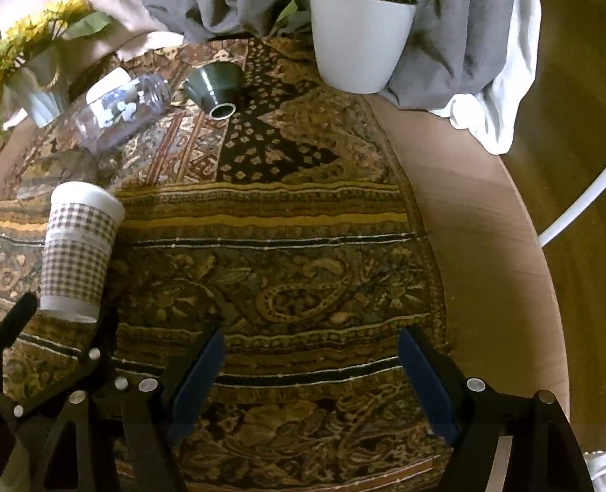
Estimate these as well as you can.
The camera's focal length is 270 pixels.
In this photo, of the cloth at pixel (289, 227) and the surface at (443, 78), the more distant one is the surface at (443, 78).
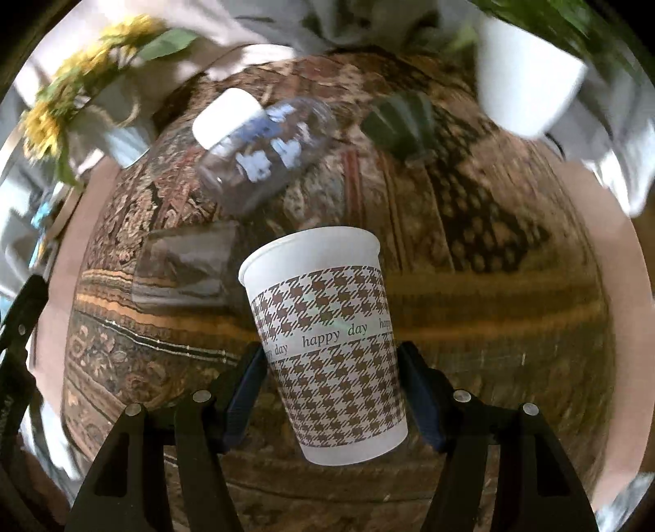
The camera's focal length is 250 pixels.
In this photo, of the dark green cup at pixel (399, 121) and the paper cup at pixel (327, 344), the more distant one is the dark green cup.
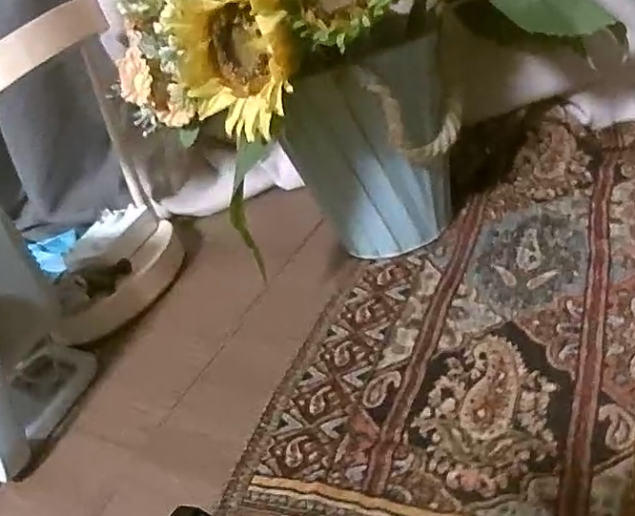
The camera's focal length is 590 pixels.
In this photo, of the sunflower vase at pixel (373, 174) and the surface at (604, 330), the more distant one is the sunflower vase at pixel (373, 174).
